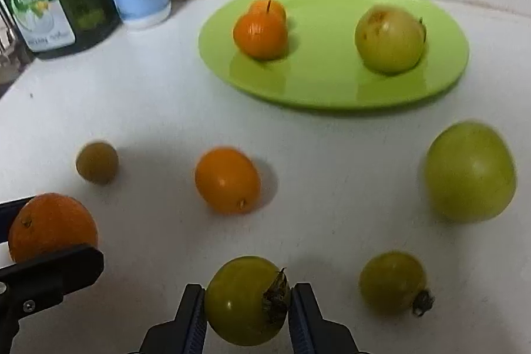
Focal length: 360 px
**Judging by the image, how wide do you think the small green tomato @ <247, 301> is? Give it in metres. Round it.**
0.03

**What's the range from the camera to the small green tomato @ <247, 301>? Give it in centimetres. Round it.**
11

